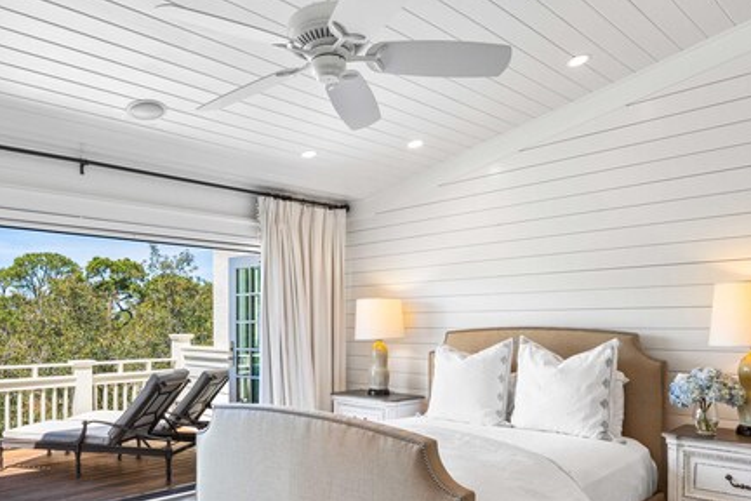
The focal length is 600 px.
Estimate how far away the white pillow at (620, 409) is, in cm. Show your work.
Endpoints: (621, 371), (613, 439)
Real size ≈ 40.1 cm
Size in the image = √((621 - 613)² + (439 - 371)²) = 68 px
Depth = focal length · real size / size in the image = 600 · 40.1 / 68 = 353.8 cm
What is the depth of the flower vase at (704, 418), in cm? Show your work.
Endpoints: (706, 400), (706, 436)
Real size ≈ 18.0 cm
Size in the image = 436 - 400 = 36 px
Depth = focal length · real size / size in the image = 600 · 18.0 / 36 = 300.0 cm
